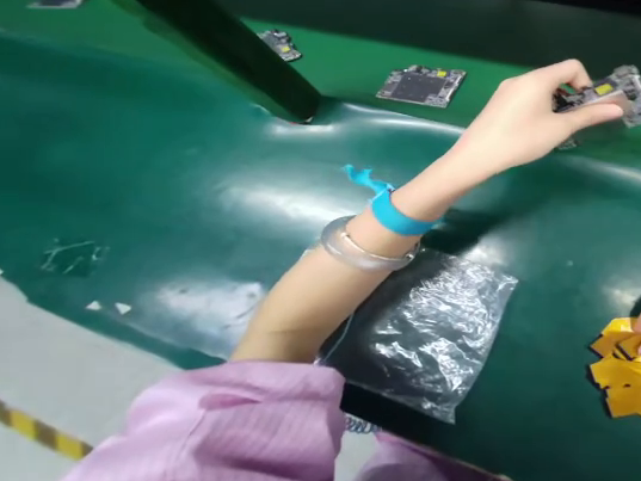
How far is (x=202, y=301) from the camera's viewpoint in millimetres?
475

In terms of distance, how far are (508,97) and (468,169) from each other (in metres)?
0.07

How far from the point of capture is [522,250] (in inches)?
12.45

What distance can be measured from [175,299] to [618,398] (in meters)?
0.42

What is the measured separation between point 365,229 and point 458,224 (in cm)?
11.6

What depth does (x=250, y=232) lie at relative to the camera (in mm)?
469

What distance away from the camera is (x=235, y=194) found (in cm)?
49.4

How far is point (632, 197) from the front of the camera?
0.26 metres

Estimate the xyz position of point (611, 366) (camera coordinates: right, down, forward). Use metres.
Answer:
(0.209, 0.140, 0.261)

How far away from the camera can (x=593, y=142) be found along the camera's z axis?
12.02 inches

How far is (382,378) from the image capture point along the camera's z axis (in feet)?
1.18

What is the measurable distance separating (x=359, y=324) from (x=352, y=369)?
0.04m

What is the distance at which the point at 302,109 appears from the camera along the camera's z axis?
1.442 ft

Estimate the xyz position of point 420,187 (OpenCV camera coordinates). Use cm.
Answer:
(5.7, -4.3, 25.2)

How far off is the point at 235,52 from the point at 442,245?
0.29m

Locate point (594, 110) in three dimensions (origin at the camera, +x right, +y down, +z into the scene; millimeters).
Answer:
(176, -116, 203)

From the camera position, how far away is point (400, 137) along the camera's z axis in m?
0.41
